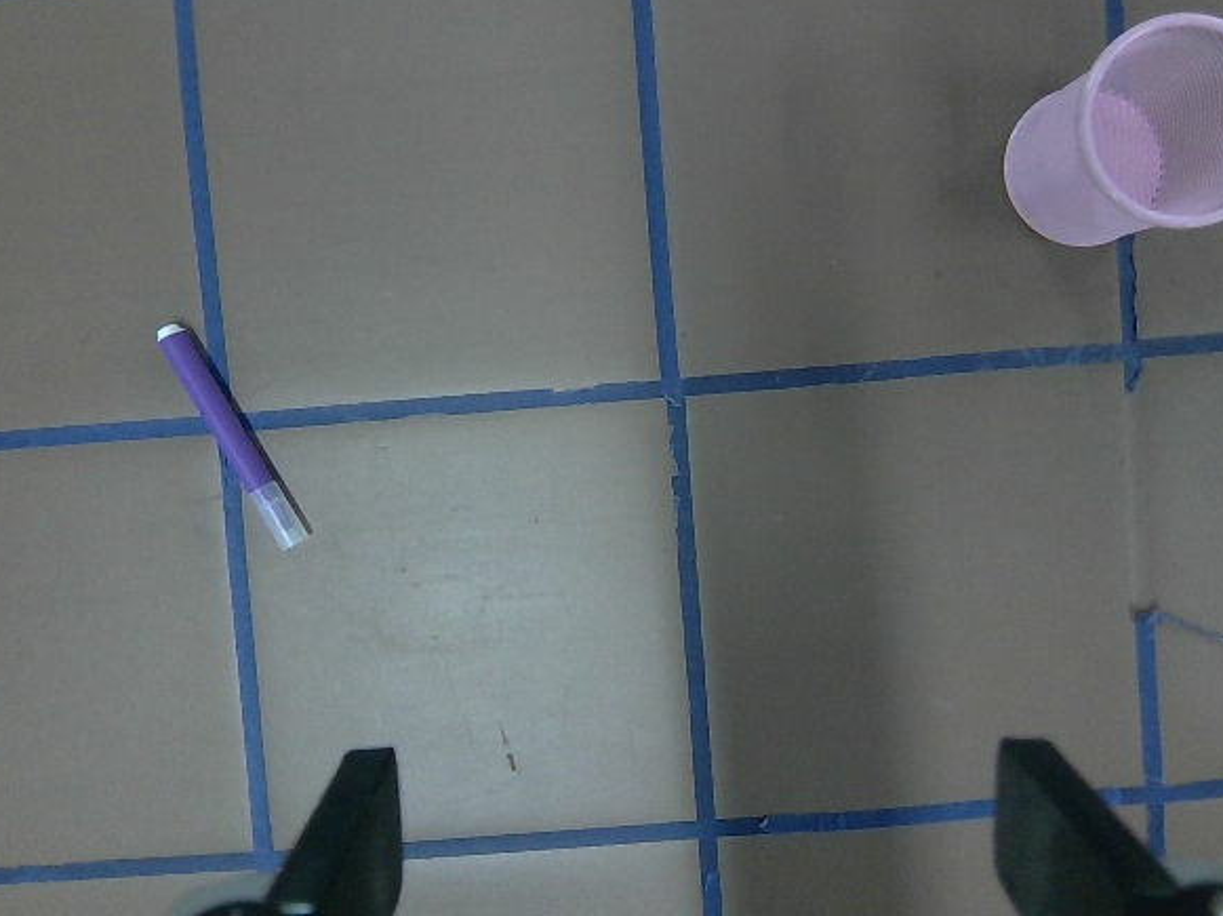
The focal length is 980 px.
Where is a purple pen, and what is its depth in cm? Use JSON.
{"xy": [228, 434], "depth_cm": 52.1}
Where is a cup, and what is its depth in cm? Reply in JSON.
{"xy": [1141, 129], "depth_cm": 50.6}
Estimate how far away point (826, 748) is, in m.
0.530
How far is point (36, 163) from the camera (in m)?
0.524
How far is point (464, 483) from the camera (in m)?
0.528
